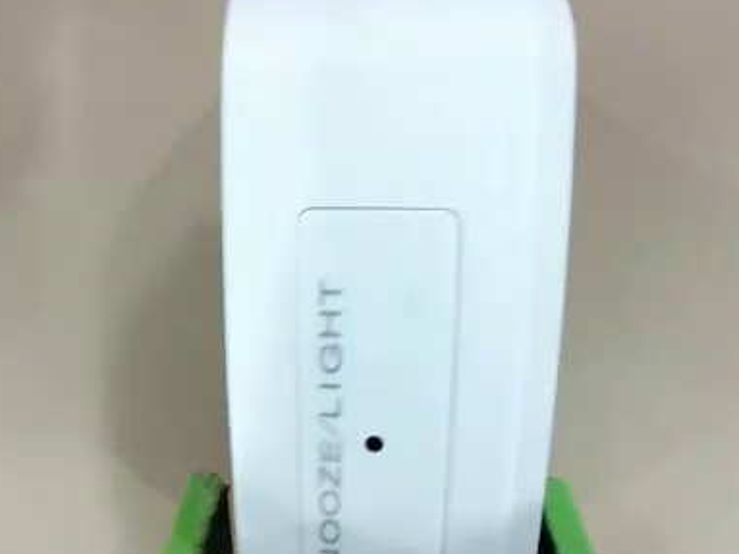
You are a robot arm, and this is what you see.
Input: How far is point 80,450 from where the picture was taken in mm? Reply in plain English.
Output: Depth: 164 millimetres.
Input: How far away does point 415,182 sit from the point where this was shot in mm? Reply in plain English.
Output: I'd estimate 87 millimetres.
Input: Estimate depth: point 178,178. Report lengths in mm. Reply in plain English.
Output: 154 millimetres.
